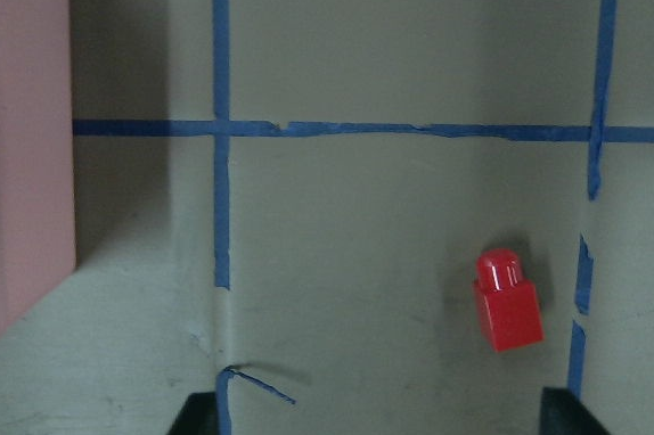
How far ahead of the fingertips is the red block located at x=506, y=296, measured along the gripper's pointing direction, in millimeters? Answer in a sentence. Moving straight along its axis, the tool tip reaches the level of the red block located at x=506, y=296 after 157 mm.
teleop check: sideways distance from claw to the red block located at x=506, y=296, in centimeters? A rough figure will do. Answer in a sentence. To be in line with the red block located at x=506, y=296, the fingertips should slide 9 cm to the right.
